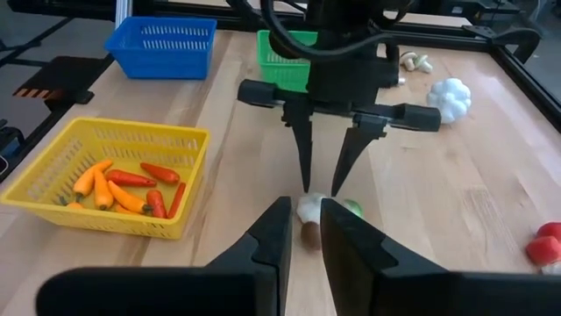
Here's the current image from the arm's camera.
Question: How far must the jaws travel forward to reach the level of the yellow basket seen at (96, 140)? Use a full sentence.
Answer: To be level with the yellow basket seen at (96, 140), the gripper must still advance 0.206 m.

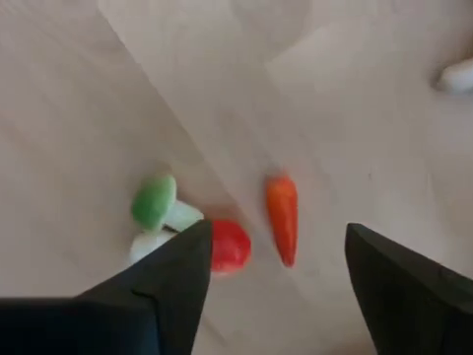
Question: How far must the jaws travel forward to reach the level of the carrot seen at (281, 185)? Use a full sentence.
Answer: To be level with the carrot seen at (281, 185), the gripper must still advance 0.052 m.

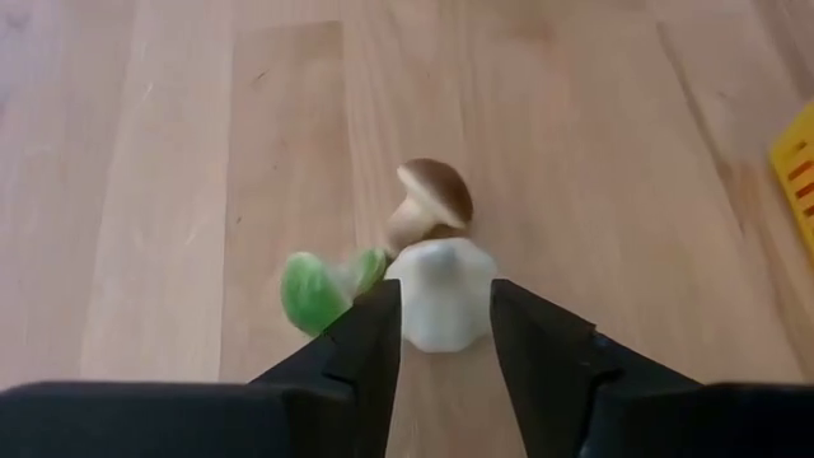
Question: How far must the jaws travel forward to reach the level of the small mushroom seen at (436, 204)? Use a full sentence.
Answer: To be level with the small mushroom seen at (436, 204), the gripper must still advance 0.028 m.

